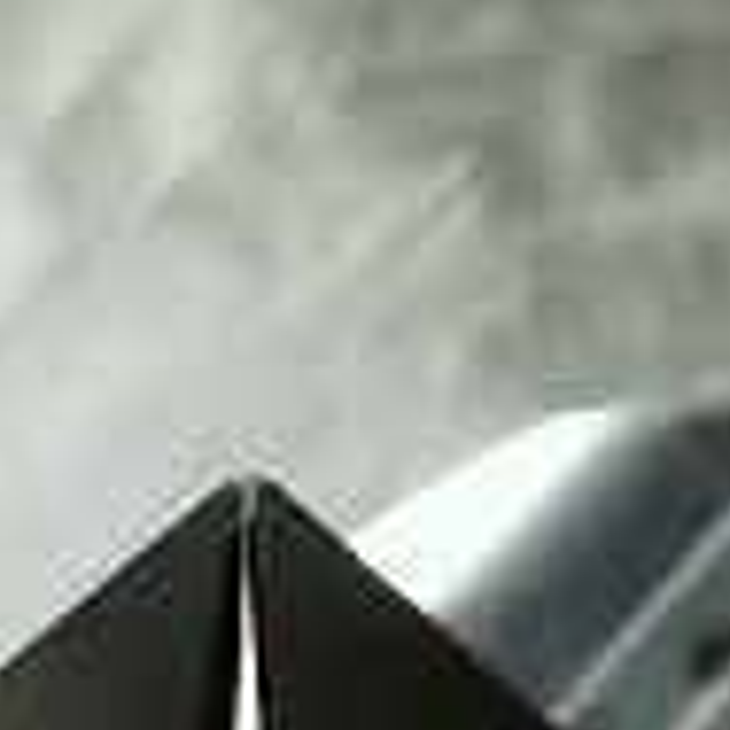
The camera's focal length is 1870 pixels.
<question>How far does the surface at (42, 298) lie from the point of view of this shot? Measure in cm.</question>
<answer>25.6 centimeters</answer>
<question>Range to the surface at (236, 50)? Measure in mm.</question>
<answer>261 millimeters</answer>
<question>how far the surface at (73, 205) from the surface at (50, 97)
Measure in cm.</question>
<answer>1.6 centimeters</answer>
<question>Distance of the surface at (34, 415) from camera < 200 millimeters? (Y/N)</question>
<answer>N</answer>
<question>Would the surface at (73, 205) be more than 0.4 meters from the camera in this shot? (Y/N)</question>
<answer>N</answer>
